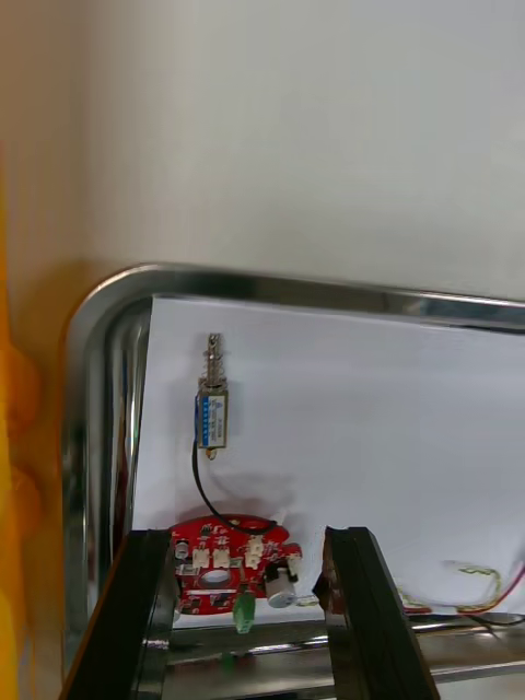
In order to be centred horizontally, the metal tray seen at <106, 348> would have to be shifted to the right.
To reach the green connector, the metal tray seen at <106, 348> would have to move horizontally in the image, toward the right.
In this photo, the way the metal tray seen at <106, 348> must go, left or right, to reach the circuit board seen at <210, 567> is right.
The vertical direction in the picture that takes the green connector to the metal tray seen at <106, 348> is up.
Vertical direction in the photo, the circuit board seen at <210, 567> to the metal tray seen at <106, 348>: up.
